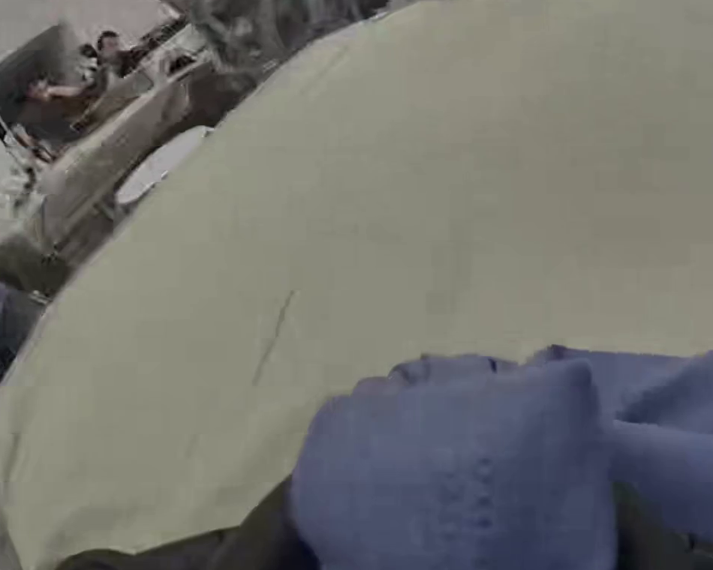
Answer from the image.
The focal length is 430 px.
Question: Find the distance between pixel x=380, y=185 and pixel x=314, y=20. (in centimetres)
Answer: 120.5

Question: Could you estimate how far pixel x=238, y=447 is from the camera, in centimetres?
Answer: 22.6

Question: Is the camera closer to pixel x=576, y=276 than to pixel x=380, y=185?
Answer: Yes

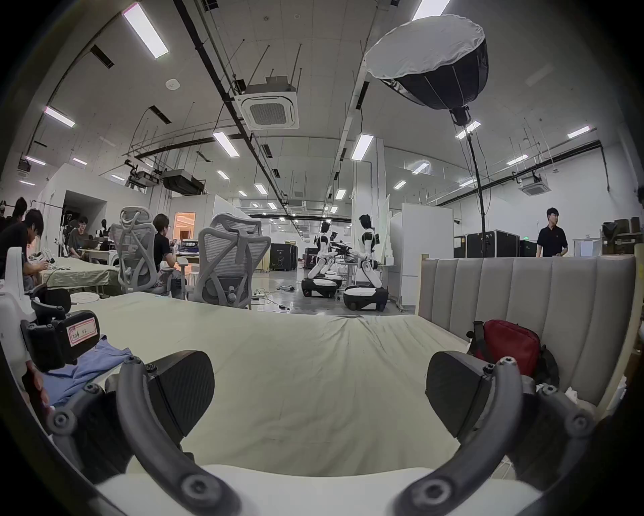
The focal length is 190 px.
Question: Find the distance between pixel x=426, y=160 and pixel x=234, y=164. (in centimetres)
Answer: 750.6

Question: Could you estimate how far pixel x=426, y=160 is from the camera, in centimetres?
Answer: 615.8

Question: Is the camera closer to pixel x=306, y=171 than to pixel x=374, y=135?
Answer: No

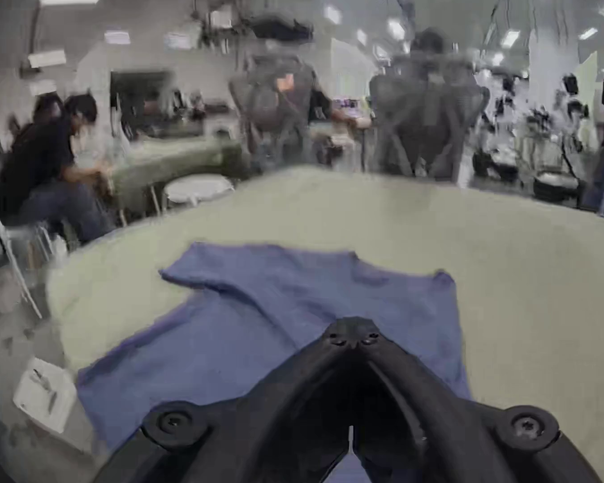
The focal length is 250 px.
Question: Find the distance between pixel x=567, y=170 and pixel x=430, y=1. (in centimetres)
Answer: 615.1

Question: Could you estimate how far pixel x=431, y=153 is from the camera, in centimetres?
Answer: 98.1

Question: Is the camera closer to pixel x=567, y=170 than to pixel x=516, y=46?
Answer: Yes

